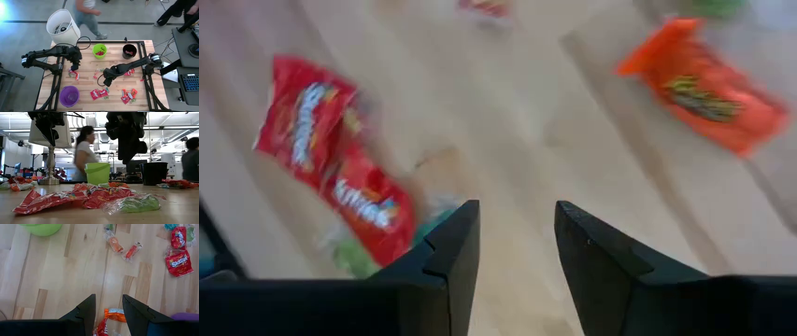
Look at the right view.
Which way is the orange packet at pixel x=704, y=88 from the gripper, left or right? right
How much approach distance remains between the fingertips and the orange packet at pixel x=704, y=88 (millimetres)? 51mm
